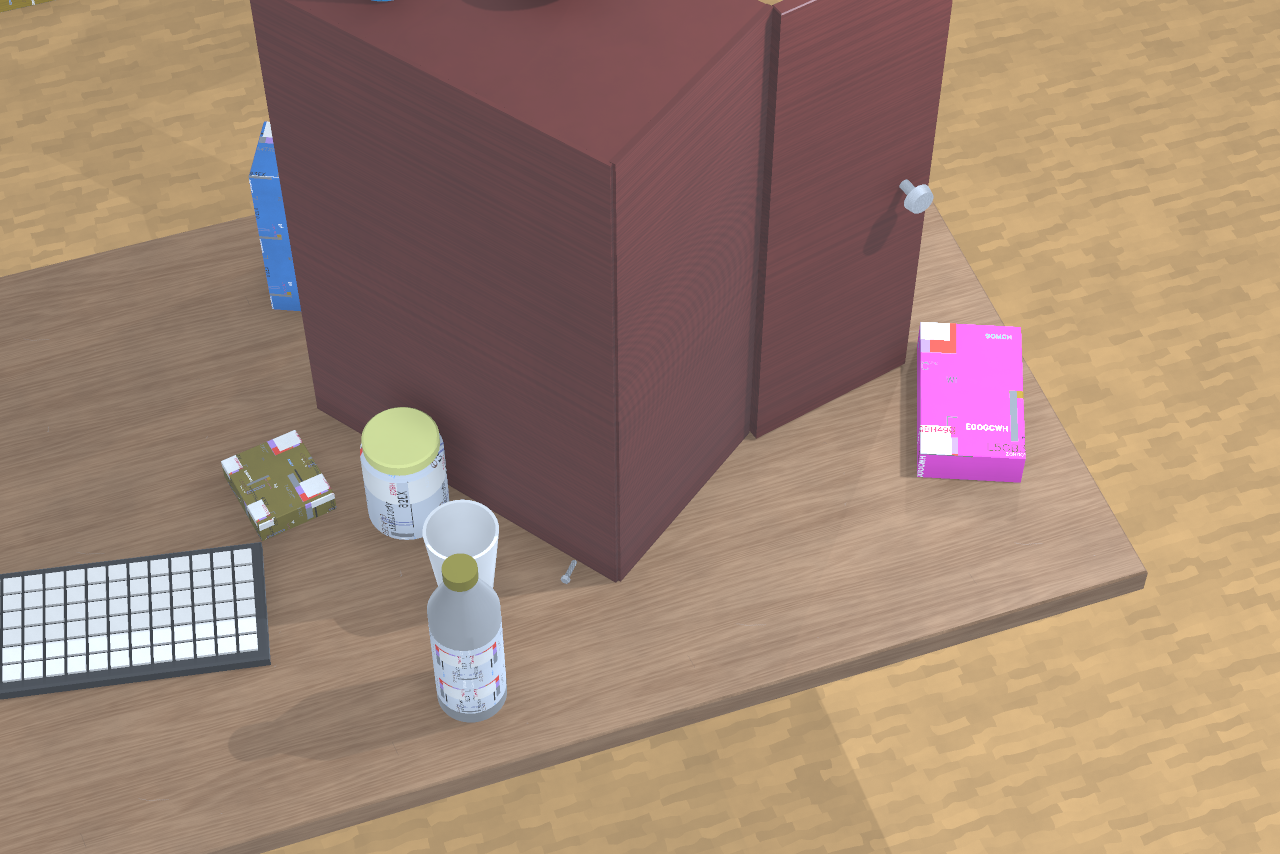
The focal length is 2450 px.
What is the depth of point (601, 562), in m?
2.244
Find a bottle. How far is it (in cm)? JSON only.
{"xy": [467, 642], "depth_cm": 206.2}
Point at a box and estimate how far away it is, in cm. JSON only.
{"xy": [970, 402], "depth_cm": 233.7}
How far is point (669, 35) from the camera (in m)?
1.915
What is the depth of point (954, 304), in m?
2.464
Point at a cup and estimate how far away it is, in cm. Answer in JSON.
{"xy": [462, 536], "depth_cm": 222.4}
